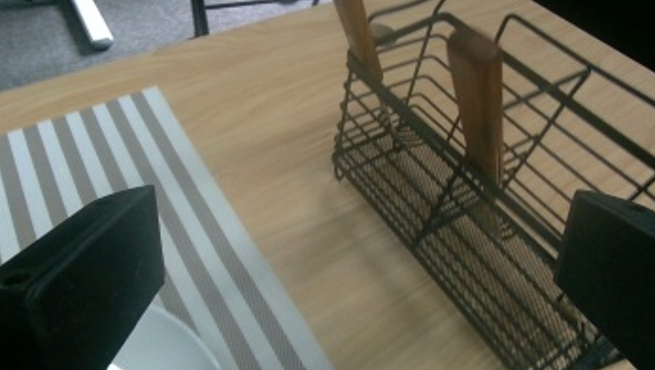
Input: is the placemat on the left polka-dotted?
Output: No, it's striped
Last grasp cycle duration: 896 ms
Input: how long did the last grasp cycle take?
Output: 896 ms
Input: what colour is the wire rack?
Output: Black
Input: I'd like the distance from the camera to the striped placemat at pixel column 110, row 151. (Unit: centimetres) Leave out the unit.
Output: 33.1
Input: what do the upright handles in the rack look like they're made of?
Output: They look like they're made of wood.
